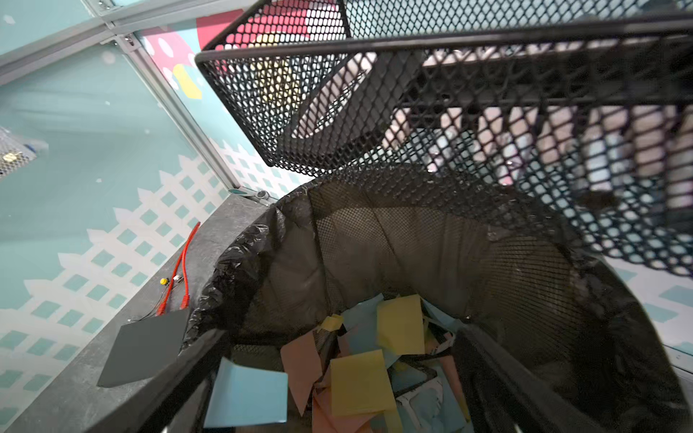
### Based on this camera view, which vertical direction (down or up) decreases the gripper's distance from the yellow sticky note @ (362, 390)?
Down

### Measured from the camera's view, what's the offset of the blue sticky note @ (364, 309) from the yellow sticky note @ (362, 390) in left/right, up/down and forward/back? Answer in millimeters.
Right by 10 mm, up by 70 mm, forward by 75 mm

